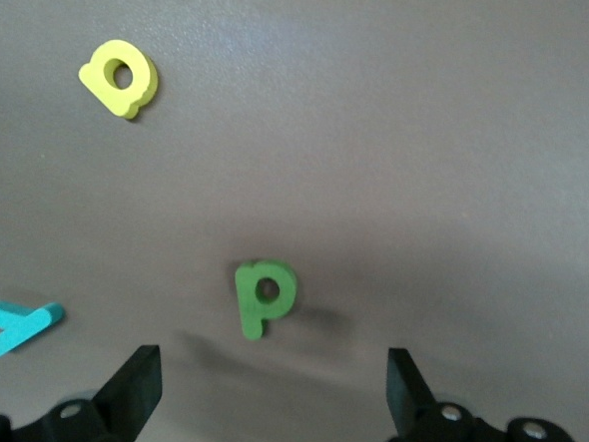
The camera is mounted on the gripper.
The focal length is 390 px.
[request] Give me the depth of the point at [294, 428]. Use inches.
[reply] I'd estimate 7.0 in.
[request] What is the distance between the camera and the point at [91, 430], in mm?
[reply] Looks like 100 mm.
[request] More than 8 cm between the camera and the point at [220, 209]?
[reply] yes
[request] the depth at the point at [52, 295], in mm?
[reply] 175 mm from the camera.
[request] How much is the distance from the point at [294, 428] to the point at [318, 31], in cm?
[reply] That's roughly 17.3 cm.
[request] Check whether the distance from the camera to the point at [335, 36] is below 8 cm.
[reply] no
